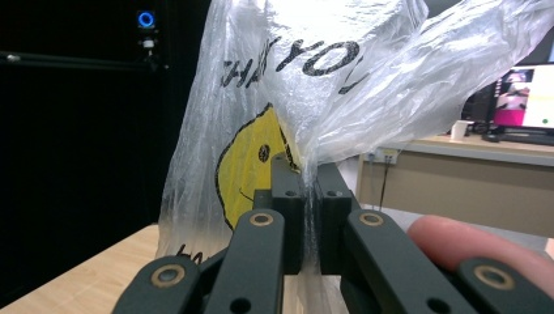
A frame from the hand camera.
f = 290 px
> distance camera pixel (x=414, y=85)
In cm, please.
around 10.8cm
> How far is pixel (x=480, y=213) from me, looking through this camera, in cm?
around 142.7cm
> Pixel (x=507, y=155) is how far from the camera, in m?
around 1.311m
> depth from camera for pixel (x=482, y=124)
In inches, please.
around 66.9in
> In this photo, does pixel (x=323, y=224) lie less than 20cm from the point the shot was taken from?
yes
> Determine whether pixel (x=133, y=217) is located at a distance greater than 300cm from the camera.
no
